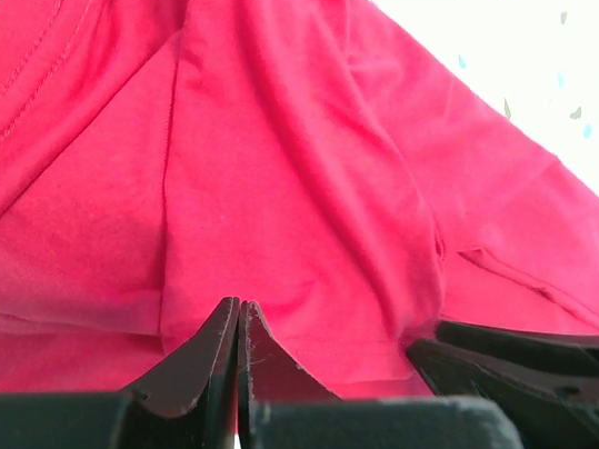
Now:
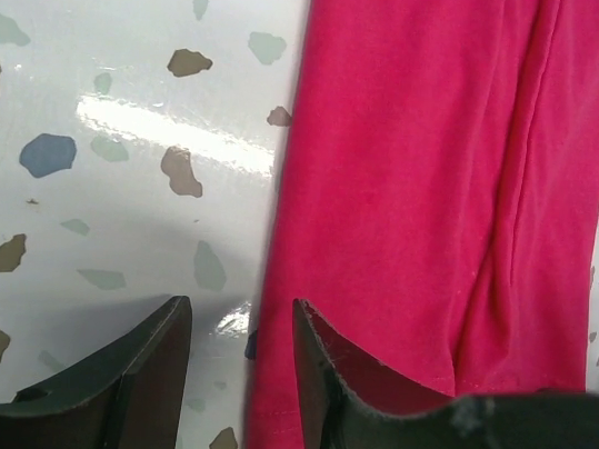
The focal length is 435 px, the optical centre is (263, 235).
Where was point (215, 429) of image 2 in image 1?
out of view
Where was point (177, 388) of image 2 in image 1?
on the gripper
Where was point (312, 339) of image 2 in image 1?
on the gripper
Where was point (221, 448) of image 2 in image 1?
out of view
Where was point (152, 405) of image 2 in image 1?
on the gripper
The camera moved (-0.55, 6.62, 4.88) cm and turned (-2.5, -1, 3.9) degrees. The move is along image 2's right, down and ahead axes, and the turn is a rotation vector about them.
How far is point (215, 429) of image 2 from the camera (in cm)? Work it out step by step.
Same point in image 1: out of view, so can't triangulate
Estimated depth ≈ 16.4 cm
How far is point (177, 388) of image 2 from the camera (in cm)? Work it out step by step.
Same point in image 1: it moves with the camera, so can't triangulate
Estimated depth ≈ 12.1 cm
